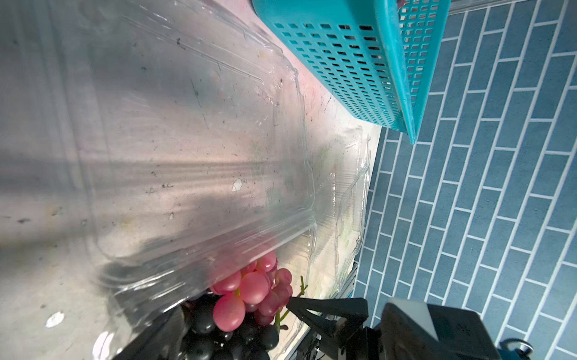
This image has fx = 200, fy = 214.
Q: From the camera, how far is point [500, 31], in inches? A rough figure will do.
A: 19 in or so.
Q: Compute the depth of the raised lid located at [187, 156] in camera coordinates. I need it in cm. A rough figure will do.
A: 14 cm from the camera.
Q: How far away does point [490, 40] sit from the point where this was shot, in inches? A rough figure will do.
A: Roughly 20 in.
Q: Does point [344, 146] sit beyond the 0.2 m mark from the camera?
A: Yes.
